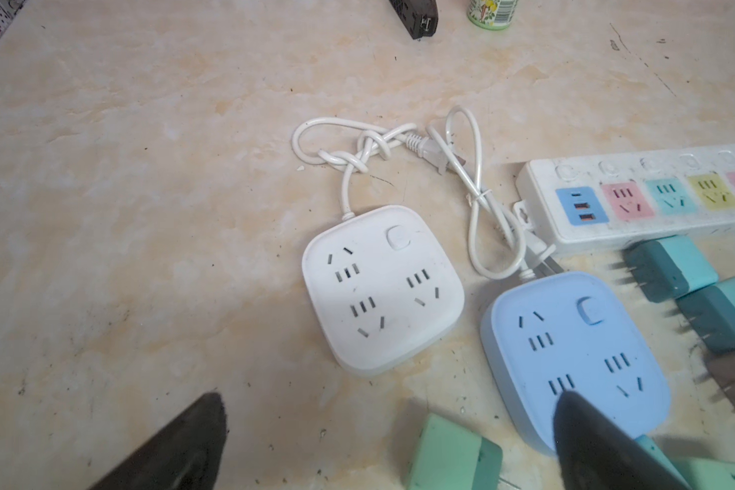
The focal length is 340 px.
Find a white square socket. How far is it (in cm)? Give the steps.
Location: (382, 288)
Endpoints: (348, 220), (414, 354)
Span in the image = √((414 - 348)² + (354 - 220)²) = 149 px
Physical span ≈ 9.8 cm
Depth = focal length · physical span / span in the image = 340 · 9.8 / 149 = 22.4 cm
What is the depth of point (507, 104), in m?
0.38
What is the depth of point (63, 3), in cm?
40.8
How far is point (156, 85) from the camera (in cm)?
35.2
